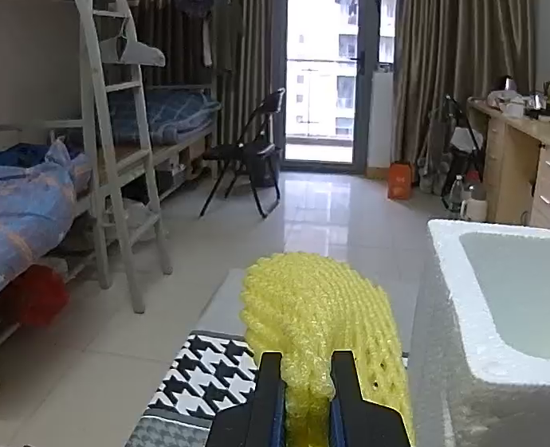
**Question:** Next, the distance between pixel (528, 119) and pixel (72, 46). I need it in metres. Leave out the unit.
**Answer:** 3.090

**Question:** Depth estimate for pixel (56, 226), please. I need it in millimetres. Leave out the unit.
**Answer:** 1376

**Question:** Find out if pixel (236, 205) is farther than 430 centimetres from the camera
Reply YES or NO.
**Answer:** NO

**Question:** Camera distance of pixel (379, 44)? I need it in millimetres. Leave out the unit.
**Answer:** 3713

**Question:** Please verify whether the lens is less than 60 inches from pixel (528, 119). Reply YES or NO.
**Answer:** NO

